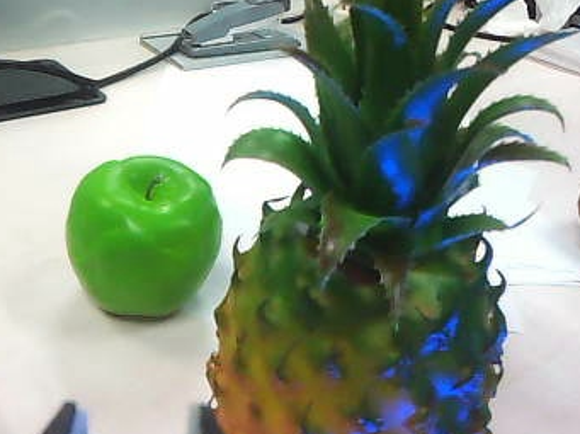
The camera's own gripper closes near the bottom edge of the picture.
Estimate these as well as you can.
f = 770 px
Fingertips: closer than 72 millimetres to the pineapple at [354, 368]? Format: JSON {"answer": false}
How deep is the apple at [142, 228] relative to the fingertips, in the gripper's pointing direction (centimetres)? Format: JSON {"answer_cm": 22}
